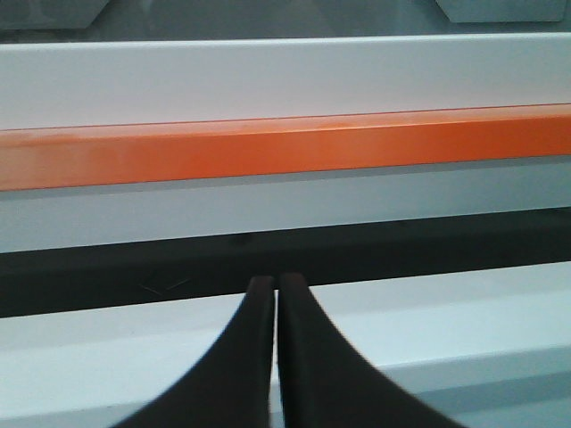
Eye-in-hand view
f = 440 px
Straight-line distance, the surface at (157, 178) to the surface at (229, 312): 8.8 cm.
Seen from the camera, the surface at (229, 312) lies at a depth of 24.1 cm.
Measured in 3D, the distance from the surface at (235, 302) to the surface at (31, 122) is 13.7 cm.
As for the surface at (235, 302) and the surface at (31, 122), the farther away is the surface at (235, 302).
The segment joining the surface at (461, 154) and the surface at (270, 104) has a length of 9.7 cm.
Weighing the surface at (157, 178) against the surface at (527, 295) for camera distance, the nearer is the surface at (157, 178).
